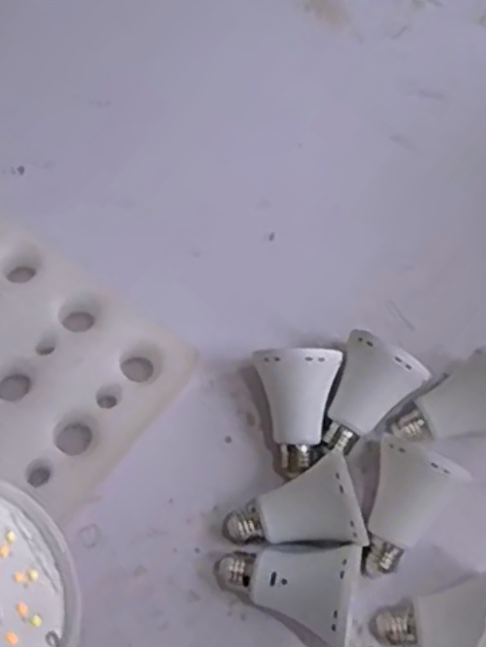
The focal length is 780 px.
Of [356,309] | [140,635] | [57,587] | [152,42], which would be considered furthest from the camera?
[152,42]

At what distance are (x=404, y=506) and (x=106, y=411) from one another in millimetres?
215

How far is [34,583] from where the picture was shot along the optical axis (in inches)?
9.43

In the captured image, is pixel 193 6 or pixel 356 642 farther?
pixel 193 6

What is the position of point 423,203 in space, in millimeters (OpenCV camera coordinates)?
(158, -106, 681)

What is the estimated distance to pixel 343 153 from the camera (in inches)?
27.28

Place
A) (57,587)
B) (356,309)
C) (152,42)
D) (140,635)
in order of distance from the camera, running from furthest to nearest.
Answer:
(152,42), (356,309), (140,635), (57,587)

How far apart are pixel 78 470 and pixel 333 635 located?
0.194m

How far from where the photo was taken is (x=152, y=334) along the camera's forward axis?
57.7 centimetres

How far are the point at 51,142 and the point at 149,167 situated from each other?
9.0 centimetres

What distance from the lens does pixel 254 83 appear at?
71.5 centimetres

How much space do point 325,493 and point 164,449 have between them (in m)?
0.122

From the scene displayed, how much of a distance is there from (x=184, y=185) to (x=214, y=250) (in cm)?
6.6

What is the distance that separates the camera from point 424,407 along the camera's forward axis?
1.909 ft

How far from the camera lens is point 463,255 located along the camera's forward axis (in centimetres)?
66.5

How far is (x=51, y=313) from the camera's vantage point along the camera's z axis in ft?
1.878

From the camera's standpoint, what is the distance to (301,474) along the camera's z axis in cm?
55.2

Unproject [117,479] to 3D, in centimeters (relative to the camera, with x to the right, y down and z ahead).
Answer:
(-9.1, 11.2, 56.7)

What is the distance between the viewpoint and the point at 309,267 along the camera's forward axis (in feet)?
2.143

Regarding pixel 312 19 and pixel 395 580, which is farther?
pixel 312 19

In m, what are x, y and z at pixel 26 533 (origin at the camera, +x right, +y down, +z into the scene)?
(-0.068, 0.066, 0.248)

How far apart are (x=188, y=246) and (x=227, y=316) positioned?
0.069 meters
